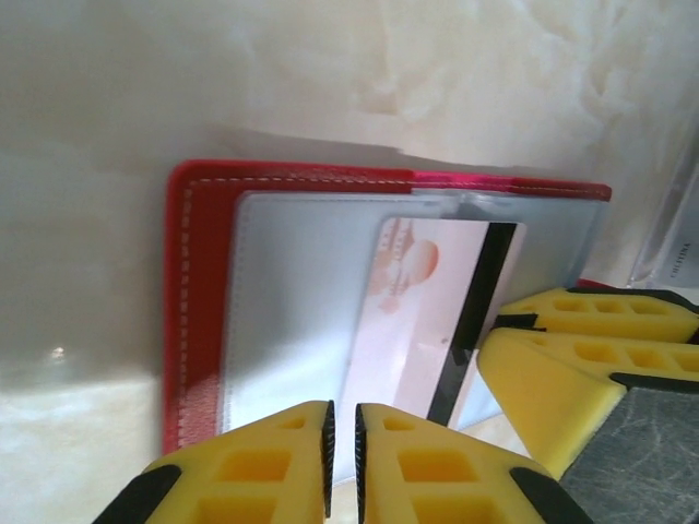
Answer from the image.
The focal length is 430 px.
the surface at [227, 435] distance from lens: 7.3 cm
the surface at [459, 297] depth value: 13.0 cm
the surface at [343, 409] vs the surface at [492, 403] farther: the surface at [492, 403]
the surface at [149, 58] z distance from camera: 7.2 cm
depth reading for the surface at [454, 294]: 12.9 cm
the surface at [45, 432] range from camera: 8.8 cm
